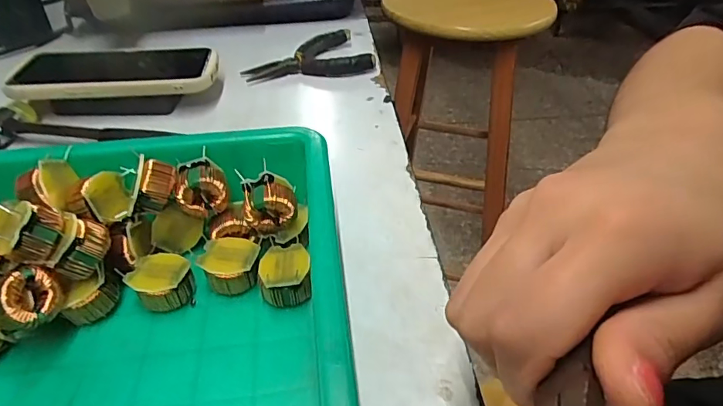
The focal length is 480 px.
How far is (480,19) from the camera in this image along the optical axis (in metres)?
0.788

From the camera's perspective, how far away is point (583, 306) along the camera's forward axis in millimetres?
120

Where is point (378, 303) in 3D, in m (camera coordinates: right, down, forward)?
(0.009, 0.053, 0.253)

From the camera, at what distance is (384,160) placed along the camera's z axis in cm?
35.7

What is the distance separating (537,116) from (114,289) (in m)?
1.915

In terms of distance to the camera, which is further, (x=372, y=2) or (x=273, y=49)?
(x=372, y=2)

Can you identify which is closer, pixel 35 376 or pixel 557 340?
pixel 557 340

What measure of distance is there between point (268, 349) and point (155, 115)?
0.924ft

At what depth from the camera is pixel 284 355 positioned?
0.744 ft

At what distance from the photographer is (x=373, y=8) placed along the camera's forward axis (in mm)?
2269

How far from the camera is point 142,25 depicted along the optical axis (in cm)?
59.3

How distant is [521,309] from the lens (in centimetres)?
12.3

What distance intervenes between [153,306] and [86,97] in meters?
0.245

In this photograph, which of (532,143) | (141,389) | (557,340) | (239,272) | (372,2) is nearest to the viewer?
(557,340)

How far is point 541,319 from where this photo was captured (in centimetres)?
12.1

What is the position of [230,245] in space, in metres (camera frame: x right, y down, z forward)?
(-0.070, 0.023, 0.257)

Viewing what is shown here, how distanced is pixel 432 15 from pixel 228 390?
27.58 inches

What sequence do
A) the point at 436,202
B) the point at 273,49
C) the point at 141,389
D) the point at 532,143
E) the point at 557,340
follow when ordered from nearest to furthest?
1. the point at 557,340
2. the point at 141,389
3. the point at 273,49
4. the point at 436,202
5. the point at 532,143

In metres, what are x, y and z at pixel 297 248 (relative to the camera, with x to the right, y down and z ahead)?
(-0.034, 0.024, 0.256)

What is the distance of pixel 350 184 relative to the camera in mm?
331

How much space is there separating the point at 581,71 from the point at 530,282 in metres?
2.656

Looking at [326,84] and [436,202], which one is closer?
[326,84]

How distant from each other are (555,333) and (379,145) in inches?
10.55
